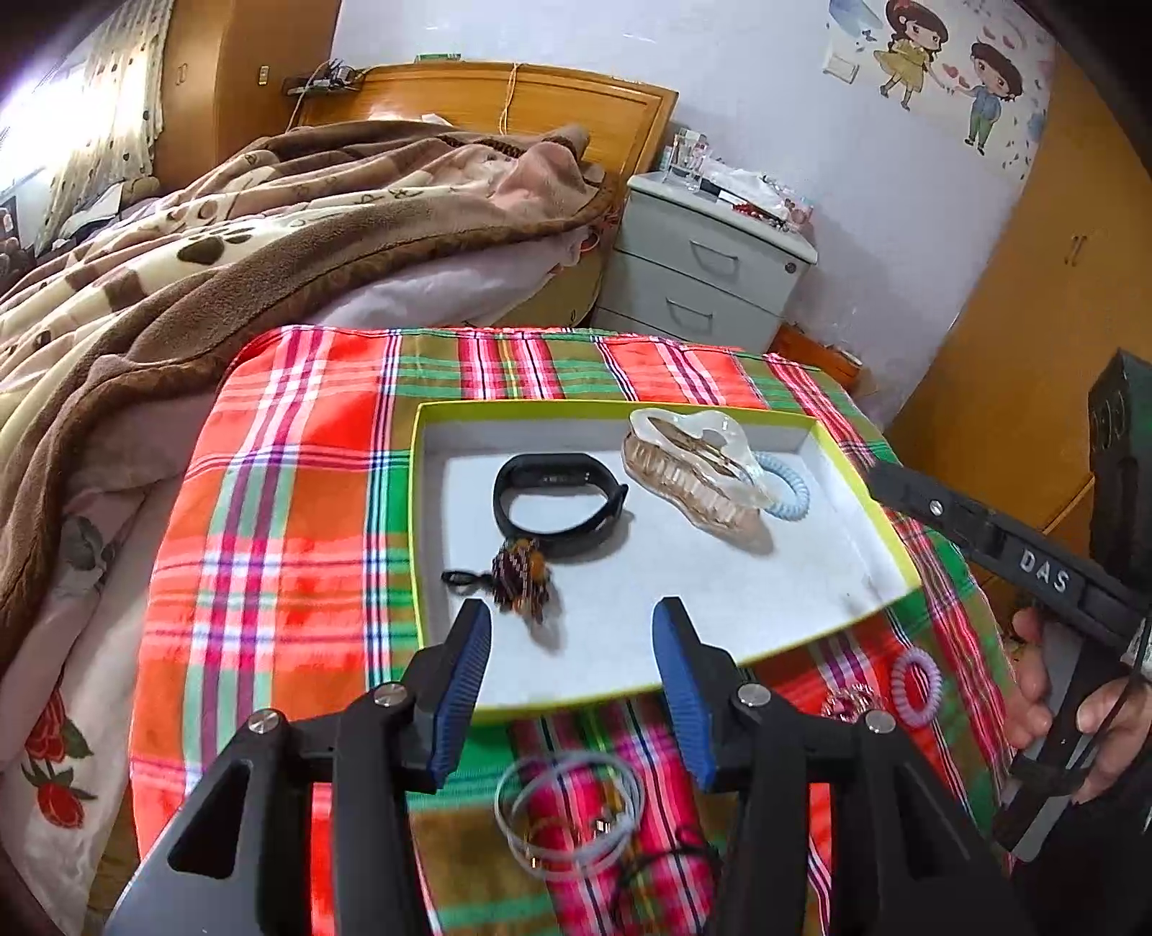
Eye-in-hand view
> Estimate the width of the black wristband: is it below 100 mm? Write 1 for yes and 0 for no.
1
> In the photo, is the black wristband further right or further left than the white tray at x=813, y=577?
left
